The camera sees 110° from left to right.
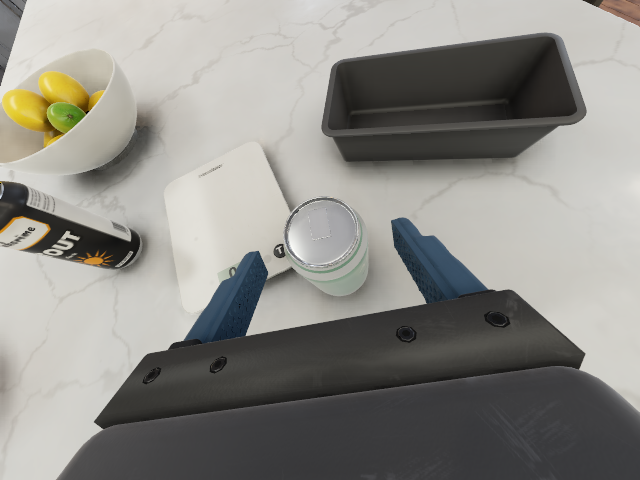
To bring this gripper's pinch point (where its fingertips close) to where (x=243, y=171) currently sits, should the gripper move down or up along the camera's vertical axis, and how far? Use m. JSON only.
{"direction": "up", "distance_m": 0.107}

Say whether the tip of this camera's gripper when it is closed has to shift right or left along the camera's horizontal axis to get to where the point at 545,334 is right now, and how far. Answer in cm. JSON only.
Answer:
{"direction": "right", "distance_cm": 4.3}

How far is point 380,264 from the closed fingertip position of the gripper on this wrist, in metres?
0.131

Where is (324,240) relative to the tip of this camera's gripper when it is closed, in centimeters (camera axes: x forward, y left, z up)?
(0.6, 0.1, 0.5)

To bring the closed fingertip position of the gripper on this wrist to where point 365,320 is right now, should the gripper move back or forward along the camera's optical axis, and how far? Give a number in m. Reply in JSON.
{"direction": "back", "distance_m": 0.091}

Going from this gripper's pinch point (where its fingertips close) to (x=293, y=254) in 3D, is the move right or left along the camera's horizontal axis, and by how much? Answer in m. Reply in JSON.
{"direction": "left", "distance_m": 0.023}

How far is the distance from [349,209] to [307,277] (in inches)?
2.28

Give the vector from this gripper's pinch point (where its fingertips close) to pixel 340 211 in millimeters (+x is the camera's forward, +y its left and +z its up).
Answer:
(12, -11, 26)

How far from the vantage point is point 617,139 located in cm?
25.9

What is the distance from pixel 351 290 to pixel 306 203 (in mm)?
106

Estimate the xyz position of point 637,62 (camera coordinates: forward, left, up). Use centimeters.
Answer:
(28.7, -40.4, 22.6)

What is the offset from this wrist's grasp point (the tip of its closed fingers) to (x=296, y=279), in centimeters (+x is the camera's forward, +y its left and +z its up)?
(12.5, 3.3, -4.3)

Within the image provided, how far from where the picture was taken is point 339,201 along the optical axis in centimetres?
16.5

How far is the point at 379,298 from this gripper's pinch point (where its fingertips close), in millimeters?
130

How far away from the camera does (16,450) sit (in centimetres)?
27.3

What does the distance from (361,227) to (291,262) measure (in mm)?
57

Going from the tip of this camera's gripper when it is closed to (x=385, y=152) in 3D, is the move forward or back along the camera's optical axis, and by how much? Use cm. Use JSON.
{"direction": "forward", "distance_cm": 13.5}

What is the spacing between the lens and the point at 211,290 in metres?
0.275

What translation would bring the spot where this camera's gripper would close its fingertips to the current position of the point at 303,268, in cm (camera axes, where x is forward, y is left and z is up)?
(0.7, 1.6, -1.5)

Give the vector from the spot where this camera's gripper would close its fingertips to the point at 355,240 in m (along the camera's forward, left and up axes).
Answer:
(-0.002, -0.020, 0.005)
